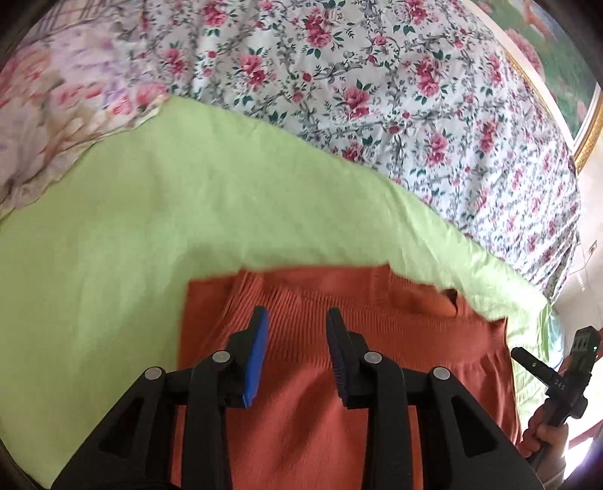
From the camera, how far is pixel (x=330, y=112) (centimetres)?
Approx. 25.3 cm
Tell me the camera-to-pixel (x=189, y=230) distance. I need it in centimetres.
Approx. 18.7 cm
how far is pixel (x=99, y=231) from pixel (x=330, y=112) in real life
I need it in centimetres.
Approx. 28.7 cm
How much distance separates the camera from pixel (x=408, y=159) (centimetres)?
Approx. 29.2 cm
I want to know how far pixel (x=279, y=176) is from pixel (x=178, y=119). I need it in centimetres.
Approx. 15.3 cm
